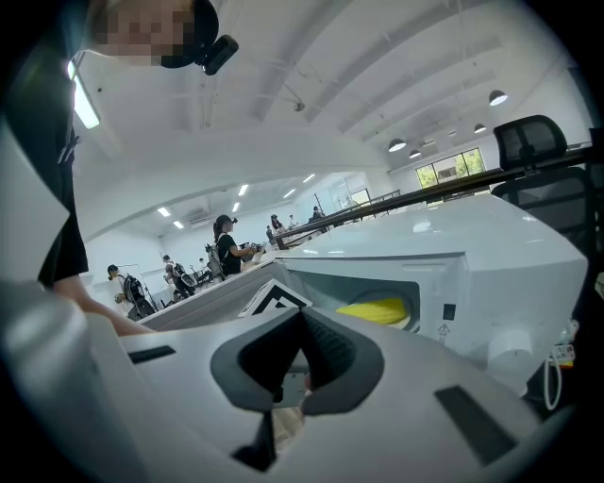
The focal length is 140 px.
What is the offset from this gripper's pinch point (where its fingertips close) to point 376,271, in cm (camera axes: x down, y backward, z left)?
(-1.4, -4.3, -9.0)

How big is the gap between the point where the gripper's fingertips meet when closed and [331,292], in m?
0.35

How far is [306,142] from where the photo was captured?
10.701 feet

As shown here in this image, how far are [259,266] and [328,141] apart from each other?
4.47 meters

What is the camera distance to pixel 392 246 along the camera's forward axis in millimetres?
150

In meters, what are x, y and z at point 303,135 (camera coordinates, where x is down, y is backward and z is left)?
(-2.633, -3.232, -0.004)

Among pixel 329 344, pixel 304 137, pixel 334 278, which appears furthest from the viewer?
pixel 304 137

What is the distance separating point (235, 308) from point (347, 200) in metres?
5.07

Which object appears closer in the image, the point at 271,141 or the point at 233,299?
the point at 233,299

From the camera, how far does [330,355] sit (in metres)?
0.07

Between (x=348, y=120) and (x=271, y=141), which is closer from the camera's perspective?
(x=271, y=141)

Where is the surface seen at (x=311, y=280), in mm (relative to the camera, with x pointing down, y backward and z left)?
(119, -378, -24)

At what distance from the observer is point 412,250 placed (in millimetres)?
119

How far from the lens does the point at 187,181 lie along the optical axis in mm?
1886

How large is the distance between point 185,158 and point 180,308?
9.417ft

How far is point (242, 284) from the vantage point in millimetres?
280

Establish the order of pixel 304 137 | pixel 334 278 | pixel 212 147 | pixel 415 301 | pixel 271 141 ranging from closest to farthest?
pixel 415 301, pixel 334 278, pixel 212 147, pixel 271 141, pixel 304 137

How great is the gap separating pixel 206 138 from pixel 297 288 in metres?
3.17

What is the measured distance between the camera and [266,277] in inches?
12.31

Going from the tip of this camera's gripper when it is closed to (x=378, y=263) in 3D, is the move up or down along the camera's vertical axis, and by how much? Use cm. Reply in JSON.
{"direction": "up", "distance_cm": 2.4}

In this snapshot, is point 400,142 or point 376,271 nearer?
point 376,271

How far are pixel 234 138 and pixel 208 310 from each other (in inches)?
126.36

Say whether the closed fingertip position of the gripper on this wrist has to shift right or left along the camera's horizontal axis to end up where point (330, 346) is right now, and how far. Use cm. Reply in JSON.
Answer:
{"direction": "right", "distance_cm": 2.4}

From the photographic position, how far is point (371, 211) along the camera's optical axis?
1059 mm

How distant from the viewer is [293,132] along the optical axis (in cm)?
308.8

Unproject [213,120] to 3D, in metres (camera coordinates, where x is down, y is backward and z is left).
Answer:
(-2.167, -1.935, 1.658)

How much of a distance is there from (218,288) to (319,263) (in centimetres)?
20.6
